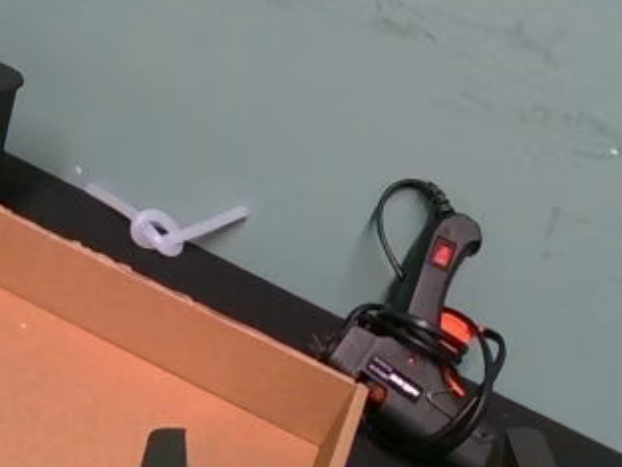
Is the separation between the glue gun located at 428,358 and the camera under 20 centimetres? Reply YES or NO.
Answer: NO.
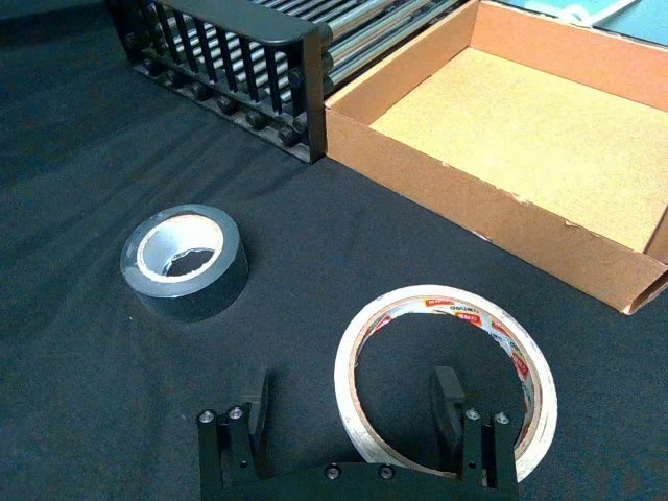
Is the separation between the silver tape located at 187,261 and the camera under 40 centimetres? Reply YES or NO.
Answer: YES.
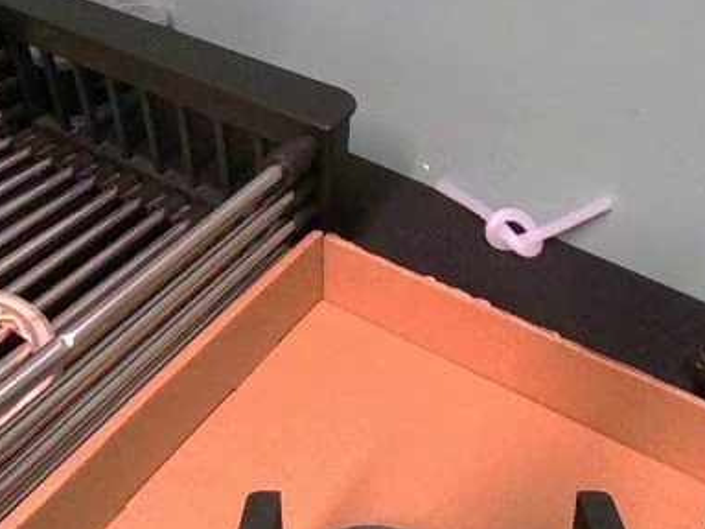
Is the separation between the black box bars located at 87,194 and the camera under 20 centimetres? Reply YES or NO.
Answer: NO.
